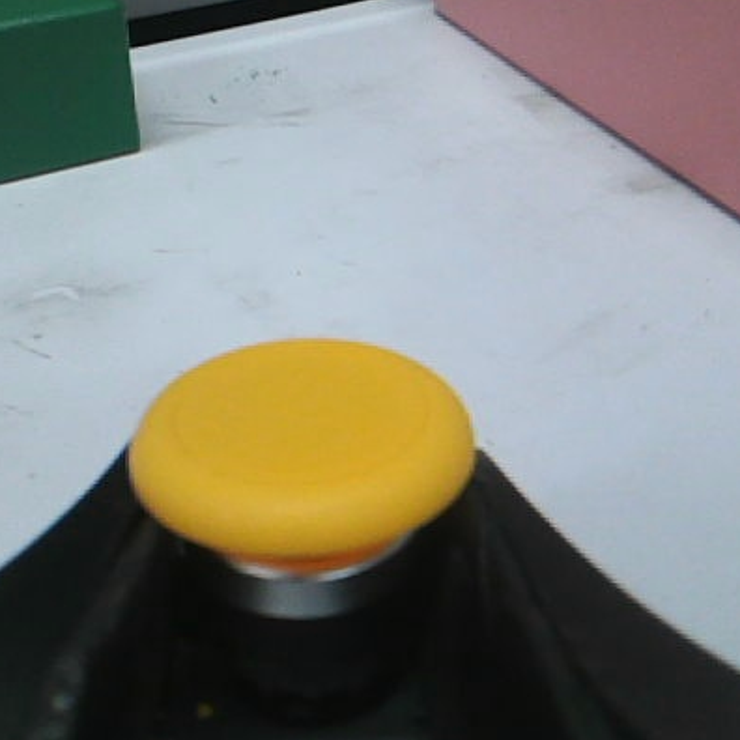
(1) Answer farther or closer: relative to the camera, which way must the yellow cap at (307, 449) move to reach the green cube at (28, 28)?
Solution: farther
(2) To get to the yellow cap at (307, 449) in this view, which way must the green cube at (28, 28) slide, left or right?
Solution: right
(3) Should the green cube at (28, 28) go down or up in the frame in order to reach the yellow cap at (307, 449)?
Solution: down
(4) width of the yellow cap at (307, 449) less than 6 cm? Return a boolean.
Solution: true
